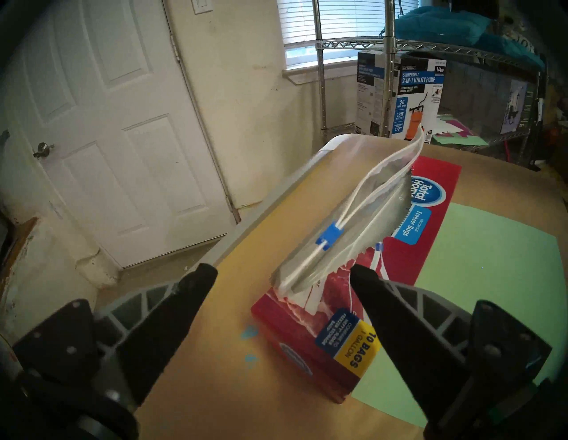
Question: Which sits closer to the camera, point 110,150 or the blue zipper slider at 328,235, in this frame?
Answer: the blue zipper slider at 328,235

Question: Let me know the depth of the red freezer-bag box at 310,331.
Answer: 0.123 metres

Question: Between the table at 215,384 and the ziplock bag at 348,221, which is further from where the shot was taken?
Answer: the table

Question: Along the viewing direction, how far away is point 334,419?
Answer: 0.129 metres

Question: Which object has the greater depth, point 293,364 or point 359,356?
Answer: point 293,364

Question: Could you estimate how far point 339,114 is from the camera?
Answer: 1.068 metres

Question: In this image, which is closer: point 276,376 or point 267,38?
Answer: point 276,376

